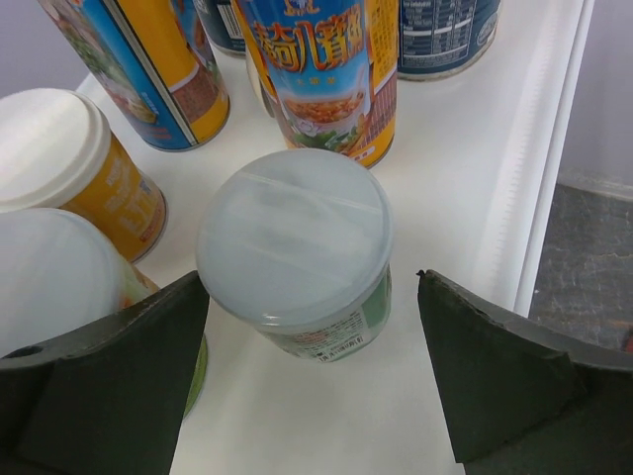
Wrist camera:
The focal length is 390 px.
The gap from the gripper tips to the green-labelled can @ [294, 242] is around 3.0 cm.
